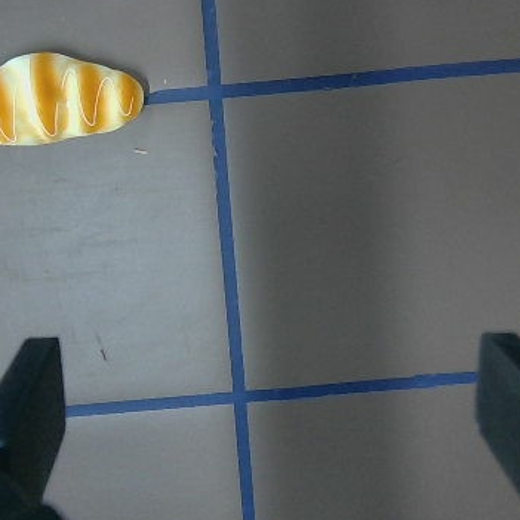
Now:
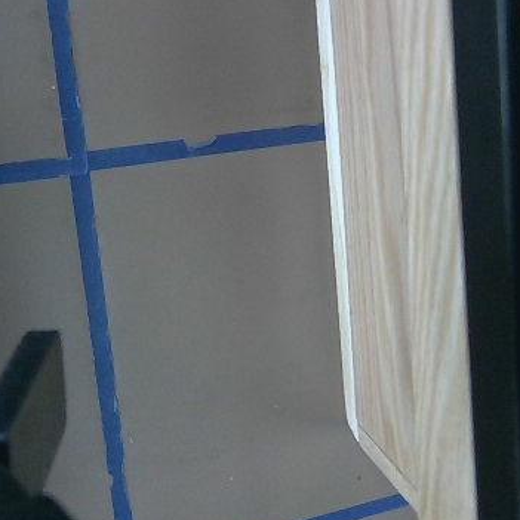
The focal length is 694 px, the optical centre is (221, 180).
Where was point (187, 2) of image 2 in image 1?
out of view
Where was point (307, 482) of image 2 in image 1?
out of view
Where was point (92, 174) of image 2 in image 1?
out of view
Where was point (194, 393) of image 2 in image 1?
out of view
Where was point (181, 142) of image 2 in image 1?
out of view
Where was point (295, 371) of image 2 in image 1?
out of view
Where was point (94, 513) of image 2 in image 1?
out of view
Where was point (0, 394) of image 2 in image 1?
on the gripper
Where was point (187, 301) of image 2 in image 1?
out of view
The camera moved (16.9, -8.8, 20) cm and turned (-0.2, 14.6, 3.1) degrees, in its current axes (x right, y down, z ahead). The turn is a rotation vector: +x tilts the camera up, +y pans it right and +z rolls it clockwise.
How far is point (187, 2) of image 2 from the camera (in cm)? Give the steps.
Match in image 1: out of view, so can't triangulate
Depth ≈ 34.0 cm
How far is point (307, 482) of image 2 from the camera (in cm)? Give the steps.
Match in image 1: out of view, so can't triangulate
Depth ≈ 41.2 cm
